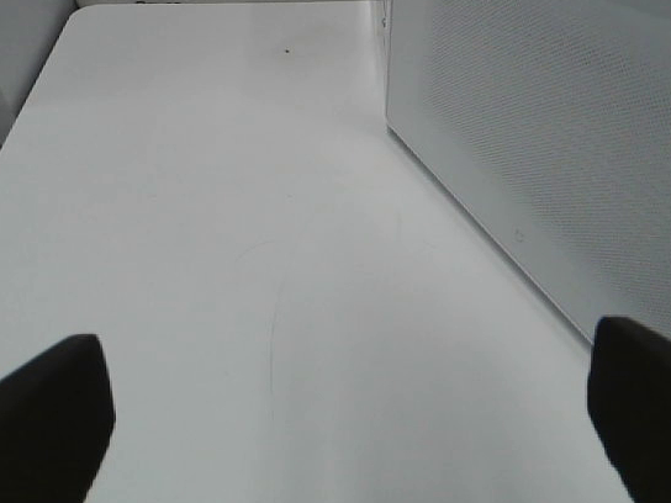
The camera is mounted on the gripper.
Please report how much more distance separates the camera from the spot at (447, 58) than from the spot at (606, 271). Report lengths in cm. Tell me briefly.
Answer: by 6.2 centimetres
I'm wondering how far the spot at (107, 381) is from the spot at (447, 58). Report lengths in cm. Tell me briefly.
Answer: Looks like 35.6 centimetres.
Q: distance between the spot at (606, 271) and the spot at (270, 338), in cm? Tell me briefly.
Answer: Just about 21.5 centimetres.
The spot at (107, 381) is it farther from camera than the spot at (650, 501)? (yes/no)
Answer: Yes.
